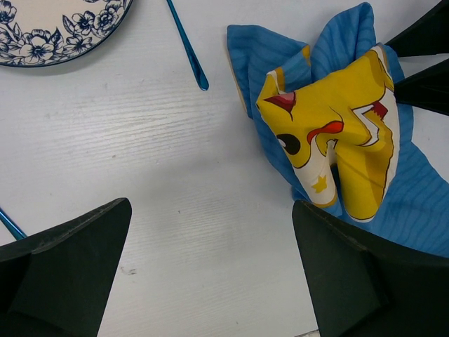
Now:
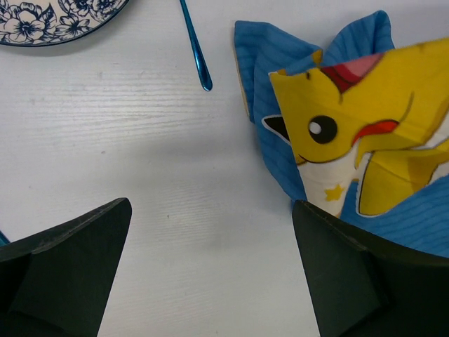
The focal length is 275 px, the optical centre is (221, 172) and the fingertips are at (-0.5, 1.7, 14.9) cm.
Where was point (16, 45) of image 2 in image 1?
[30, 66]
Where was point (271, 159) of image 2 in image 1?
[270, 151]
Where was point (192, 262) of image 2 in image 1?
[206, 255]
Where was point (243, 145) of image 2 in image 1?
[244, 139]
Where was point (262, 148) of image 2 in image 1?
[262, 142]
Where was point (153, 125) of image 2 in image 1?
[158, 127]
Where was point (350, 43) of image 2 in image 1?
[337, 35]
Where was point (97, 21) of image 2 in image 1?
[99, 37]
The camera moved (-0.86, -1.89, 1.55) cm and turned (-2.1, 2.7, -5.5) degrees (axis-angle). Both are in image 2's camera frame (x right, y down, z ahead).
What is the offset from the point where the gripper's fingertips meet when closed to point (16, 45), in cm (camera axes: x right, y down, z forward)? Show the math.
Same point in image 1: (30, 66)
Lens distortion: small
Without the rotation = (30, 66) rotated by (2.1, -2.7, 5.5) degrees = (19, 31)
Shift in y = 31 - 45 = -14 px
Pixels from centre = 31 - 172 = -141 px
Depth = (focal length * move down - pixels from centre * move ahead) / shift = (275 * (-1.89) - (-141) * 1.55) / (-14) = (-519.75 - (-218.55)) / (-14) = -301.2 / (-14) = 21.5 cm
Right of the camera ~ -16.3 cm
Down from the camera ~ -10.1 cm
Offset = (right, down, depth) - fingertips = (-16.3, -10.1, 21.5) - (-0.5, 1.7, 14.9) = (-15.8, -11.8, 6.6) cm
Between the fingers? no
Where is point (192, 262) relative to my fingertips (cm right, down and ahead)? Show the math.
Same point in image 1: (206, 255)
Lens distortion: small
Without the rotation = (206, 255) rotated by (2.1, -2.7, 5.5) degrees = (186, 242)
Shift in y = 242 - 262 = -20 px
Pixels from centre = 242 - 172 = 70 px
Depth = (focal length * move down - pixels from centre * move ahead) / shift = (275 * (-1.89) - 70 * 1.55) / (-20) = (-519.75 - 108.5) / (-20) = -628.25 / (-20) = 31.4 cm
Right of the camera = (x - centre x) * depth / focal length = (192 - 221) * 31.4 / 275 = -3.3 cm
Down from the camera = (y - centre y) * depth / focal length = (262 - 172) * 31.4 / 275 = 10.3 cm
Offset = (right, down, depth) - fingertips = (-3.3, 10.3, 31.4) - (-0.5, 1.7, 14.9) = (-2.8, 8.6, 16.5) cm
Between the fingers? no
